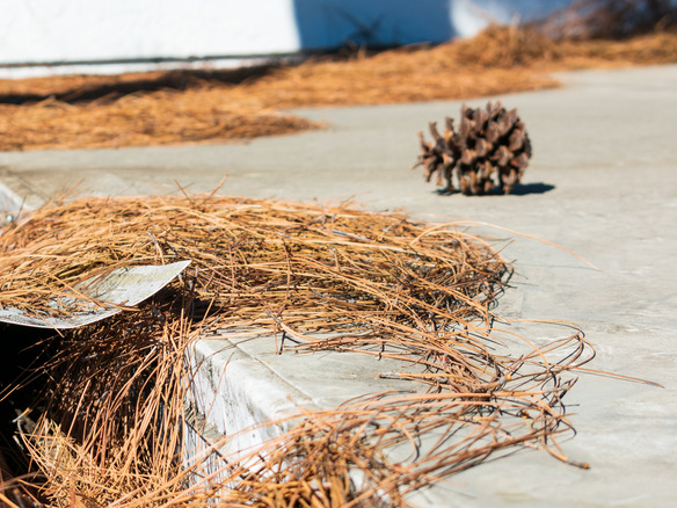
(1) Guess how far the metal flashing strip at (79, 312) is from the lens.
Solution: 49 cm
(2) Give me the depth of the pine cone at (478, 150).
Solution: 68 cm
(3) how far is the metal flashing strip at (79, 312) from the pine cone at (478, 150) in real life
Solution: 33 cm
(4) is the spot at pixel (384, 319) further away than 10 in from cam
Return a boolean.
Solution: True
